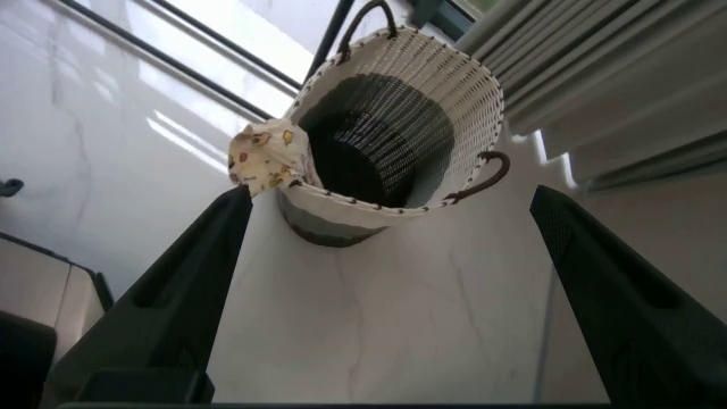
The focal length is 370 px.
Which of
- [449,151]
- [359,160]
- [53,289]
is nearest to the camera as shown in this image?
[53,289]

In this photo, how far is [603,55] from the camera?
104.5 cm

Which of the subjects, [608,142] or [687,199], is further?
[608,142]

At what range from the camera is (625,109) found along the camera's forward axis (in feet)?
3.97

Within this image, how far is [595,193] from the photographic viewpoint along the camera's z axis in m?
1.40

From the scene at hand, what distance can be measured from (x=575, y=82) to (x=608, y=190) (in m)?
0.46

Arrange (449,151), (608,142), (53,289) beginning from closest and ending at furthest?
(53,289)
(449,151)
(608,142)

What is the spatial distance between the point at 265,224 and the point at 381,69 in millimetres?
478

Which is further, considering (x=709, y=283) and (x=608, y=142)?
(x=608, y=142)

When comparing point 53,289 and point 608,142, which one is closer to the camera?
point 53,289

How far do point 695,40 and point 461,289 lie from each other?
948mm

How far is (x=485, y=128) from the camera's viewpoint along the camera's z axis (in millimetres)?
790

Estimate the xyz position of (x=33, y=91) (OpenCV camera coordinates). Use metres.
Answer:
(-0.741, -0.258, 0.820)

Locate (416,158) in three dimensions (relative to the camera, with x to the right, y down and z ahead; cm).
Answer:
(15.4, -12.9, 101.6)

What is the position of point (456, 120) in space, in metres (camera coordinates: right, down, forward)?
(0.236, -0.208, 0.906)

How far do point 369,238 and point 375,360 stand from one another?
0.33 m

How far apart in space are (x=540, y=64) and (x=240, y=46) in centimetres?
92.0

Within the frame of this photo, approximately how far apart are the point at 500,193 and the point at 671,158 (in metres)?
0.61

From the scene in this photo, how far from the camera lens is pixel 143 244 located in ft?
2.72

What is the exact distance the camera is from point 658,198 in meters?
1.20

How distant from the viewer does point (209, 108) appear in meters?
0.97

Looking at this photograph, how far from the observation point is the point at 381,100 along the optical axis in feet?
3.06

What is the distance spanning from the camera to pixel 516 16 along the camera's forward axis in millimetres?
1080
